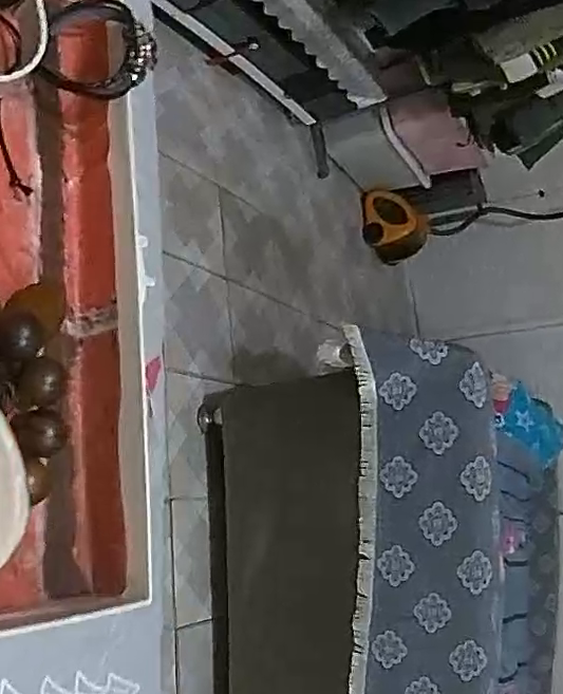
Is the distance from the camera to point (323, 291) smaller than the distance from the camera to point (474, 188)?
yes
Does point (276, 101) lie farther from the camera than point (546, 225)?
no
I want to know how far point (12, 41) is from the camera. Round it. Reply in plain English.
It's roughly 0.3 m from the lens.
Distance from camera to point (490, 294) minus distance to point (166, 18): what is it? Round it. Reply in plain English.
Estimated 1.4 m.
